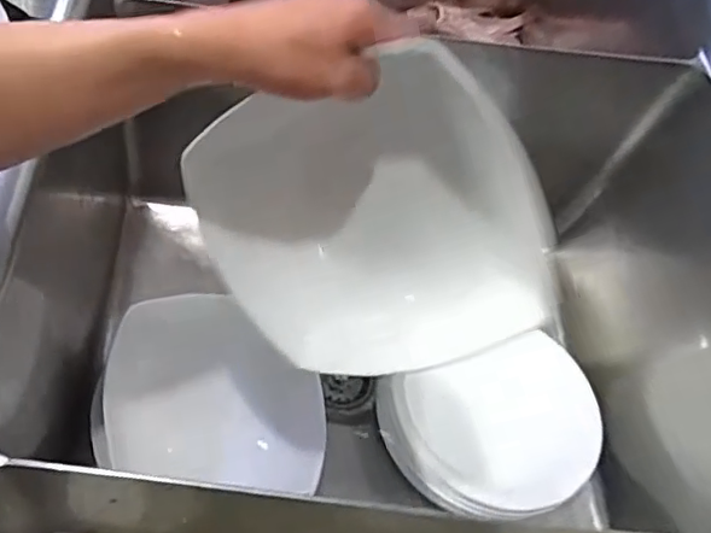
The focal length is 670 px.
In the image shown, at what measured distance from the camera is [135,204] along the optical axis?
0.895 metres

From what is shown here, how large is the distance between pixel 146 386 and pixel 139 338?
0.170 ft

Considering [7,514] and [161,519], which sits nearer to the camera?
[7,514]

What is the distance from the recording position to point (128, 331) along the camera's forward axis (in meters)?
0.697

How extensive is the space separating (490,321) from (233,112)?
22.1 cm

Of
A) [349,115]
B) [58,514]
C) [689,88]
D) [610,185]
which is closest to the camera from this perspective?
[349,115]

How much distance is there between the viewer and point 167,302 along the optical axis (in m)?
0.710

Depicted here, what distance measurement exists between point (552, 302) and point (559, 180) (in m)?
0.494

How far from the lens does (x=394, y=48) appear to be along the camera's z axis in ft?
1.269

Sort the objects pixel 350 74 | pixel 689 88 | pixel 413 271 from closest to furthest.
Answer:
pixel 350 74 → pixel 413 271 → pixel 689 88

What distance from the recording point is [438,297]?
49.1 centimetres

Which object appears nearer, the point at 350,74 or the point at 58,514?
the point at 350,74

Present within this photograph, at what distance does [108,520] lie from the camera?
2.012 feet

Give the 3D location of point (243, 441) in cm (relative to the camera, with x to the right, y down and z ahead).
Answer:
(-12.0, 18.1, 70.6)

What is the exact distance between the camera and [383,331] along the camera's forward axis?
503 millimetres

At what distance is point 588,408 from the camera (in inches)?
30.83

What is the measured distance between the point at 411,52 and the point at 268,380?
43.8 centimetres

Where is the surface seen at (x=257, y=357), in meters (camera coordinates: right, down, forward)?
(-0.109, 0.098, 0.732)

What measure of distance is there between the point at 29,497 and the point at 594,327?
0.706 m

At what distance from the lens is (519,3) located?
3.826 feet

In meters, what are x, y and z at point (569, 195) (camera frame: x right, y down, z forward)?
(0.264, -0.094, 0.909)

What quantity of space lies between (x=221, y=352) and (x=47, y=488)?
231 millimetres
